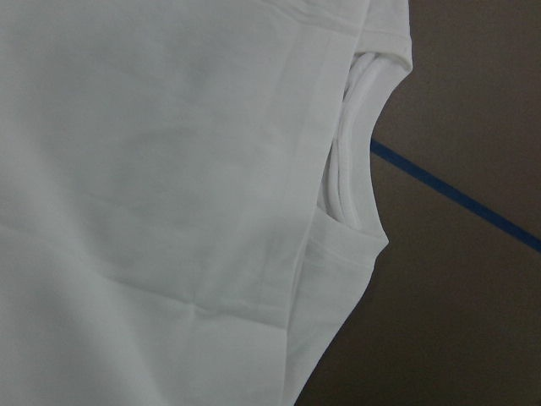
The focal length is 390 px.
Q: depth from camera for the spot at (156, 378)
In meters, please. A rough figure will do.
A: Its depth is about 0.23 m.
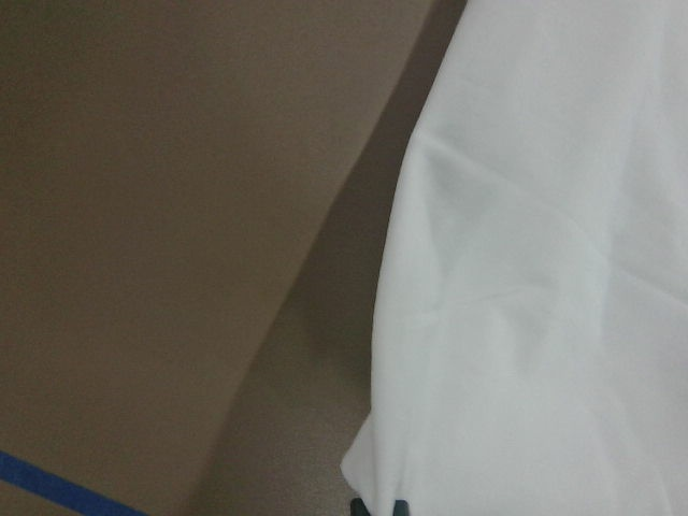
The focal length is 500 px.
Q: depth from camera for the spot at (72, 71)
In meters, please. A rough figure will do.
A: Its depth is about 0.18 m.
